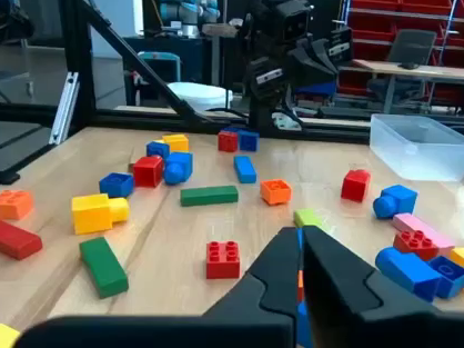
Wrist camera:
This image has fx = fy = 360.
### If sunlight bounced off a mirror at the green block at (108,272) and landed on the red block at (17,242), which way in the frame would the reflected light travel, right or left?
Left

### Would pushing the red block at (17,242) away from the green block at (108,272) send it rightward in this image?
No

